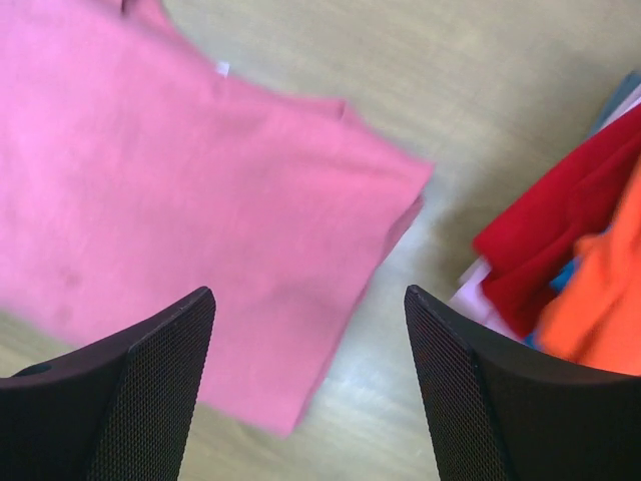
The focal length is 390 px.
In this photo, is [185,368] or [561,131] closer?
[185,368]

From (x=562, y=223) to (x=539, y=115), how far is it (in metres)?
0.10

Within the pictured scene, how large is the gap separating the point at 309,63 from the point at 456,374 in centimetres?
22.6

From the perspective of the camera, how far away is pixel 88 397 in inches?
2.80

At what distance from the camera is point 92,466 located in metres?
0.07

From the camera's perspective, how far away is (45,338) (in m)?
0.28

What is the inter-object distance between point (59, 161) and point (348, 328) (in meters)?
0.23

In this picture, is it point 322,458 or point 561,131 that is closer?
point 561,131

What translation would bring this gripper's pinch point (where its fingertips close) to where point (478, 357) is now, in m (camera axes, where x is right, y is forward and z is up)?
(0.038, -0.067, -0.004)

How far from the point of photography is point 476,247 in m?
0.22

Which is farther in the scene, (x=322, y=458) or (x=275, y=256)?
(x=322, y=458)

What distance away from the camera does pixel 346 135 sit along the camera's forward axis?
256 millimetres

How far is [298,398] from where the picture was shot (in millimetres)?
253

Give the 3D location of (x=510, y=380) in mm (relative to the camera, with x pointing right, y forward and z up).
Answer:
(32, 67, -24)

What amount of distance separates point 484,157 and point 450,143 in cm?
2.5

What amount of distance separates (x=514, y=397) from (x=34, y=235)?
1.014ft

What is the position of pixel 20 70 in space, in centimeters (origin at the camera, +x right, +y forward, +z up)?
(-20.3, 26.1, 11.6)

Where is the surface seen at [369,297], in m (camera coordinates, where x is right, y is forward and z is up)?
(0.032, 0.273, -0.038)

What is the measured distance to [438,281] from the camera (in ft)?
0.89

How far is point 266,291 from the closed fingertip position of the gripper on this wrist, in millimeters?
117

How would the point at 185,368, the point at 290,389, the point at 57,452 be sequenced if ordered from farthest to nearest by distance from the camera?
the point at 290,389 → the point at 185,368 → the point at 57,452

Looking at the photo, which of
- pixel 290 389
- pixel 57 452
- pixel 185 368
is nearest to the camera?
pixel 57 452

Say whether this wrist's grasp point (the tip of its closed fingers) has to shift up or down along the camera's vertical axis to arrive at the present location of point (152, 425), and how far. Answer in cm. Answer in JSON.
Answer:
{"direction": "down", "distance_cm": 2.6}

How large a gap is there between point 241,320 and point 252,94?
0.491 feet

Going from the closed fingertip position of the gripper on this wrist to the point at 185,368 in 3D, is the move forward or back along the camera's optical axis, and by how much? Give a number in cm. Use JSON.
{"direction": "back", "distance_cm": 3.0}

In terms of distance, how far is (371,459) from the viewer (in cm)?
28.5

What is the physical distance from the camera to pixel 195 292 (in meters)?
0.14
